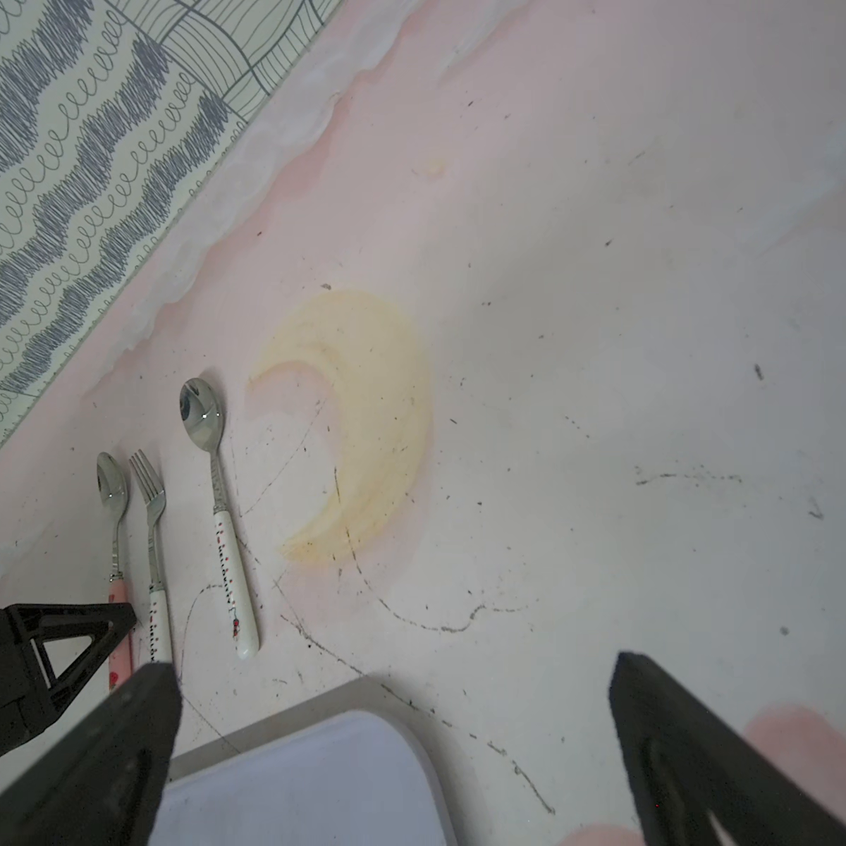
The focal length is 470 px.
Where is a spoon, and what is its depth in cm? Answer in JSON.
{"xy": [200, 409], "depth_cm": 32.6}
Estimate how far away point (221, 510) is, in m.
0.303
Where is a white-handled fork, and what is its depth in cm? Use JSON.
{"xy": [149, 480], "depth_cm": 36.9}
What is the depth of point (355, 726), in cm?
21.9
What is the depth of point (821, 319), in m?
0.155
